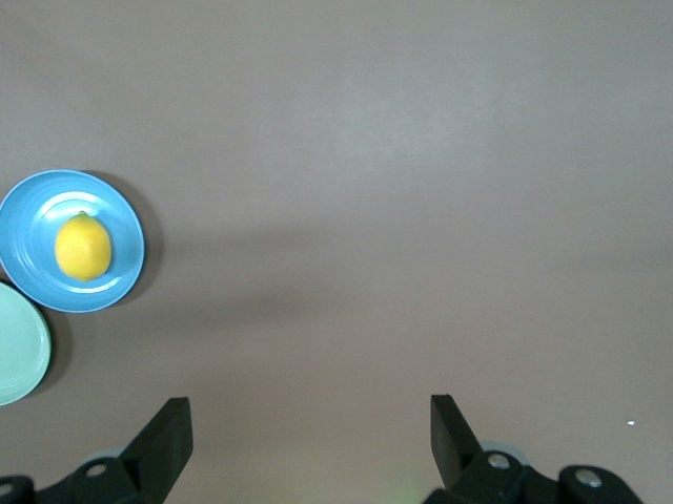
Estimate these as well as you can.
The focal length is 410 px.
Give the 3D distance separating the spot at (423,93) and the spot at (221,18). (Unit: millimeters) 280 mm
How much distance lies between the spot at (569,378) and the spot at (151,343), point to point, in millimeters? 642 mm
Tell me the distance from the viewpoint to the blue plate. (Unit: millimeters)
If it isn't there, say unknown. 552 mm
